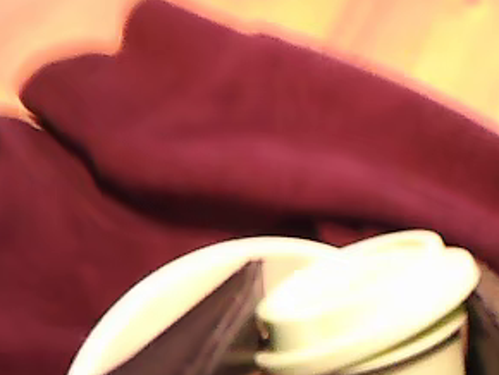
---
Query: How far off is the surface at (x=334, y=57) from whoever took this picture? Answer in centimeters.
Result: Around 32.6 centimeters.
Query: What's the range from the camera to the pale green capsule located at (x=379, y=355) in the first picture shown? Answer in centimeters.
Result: Estimated at 10.6 centimeters.
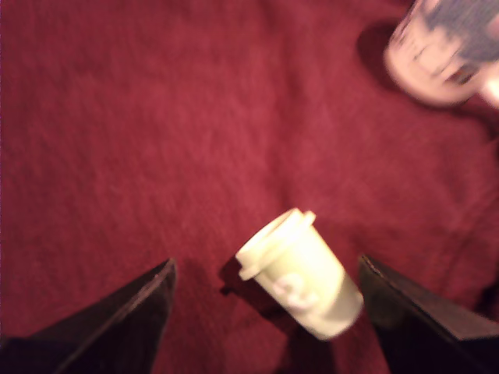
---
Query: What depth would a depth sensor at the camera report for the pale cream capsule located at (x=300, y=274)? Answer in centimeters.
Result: 11.9 centimeters.
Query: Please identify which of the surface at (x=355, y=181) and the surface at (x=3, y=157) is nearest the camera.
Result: The surface at (x=3, y=157) is closer to the camera.
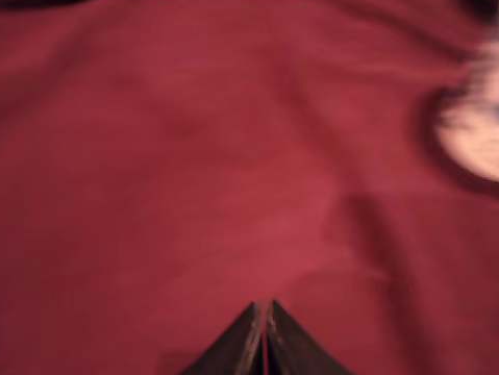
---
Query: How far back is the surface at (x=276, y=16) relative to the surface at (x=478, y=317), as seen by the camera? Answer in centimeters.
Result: Roughly 9.3 centimeters.
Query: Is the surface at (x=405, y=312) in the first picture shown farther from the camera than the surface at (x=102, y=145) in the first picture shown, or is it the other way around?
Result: The surface at (x=102, y=145) in the first picture shown is the more distant one.
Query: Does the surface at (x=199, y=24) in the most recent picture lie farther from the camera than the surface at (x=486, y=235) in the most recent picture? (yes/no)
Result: Yes.
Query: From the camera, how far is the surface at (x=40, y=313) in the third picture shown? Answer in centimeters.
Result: The camera is 19.4 centimeters from the surface at (x=40, y=313) in the third picture shown.
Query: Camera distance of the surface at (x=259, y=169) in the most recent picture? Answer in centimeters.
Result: 25.5 centimeters or so.
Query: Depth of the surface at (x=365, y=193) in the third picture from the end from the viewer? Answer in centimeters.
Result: Close to 26.2 centimeters.
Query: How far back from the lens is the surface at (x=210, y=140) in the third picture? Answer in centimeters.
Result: The depth is 25.9 centimeters.
